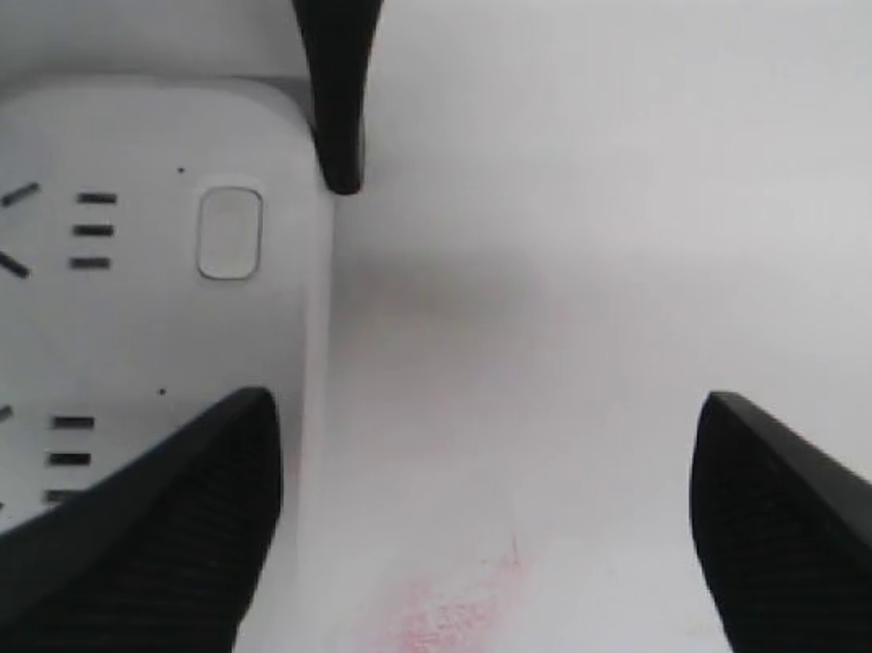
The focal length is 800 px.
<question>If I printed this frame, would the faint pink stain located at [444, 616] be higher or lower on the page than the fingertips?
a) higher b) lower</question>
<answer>b</answer>
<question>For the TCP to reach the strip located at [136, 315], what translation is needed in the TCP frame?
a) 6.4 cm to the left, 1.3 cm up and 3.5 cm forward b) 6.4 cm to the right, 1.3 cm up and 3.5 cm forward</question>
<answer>a</answer>
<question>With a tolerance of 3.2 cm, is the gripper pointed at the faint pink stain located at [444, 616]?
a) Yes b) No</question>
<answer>b</answer>
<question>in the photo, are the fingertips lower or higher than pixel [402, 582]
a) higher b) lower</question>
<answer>a</answer>
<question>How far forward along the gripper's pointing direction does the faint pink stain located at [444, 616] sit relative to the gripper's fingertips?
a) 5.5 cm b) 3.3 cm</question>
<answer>b</answer>
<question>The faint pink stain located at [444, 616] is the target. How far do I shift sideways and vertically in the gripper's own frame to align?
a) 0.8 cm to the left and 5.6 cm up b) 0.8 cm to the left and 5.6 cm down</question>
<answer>b</answer>
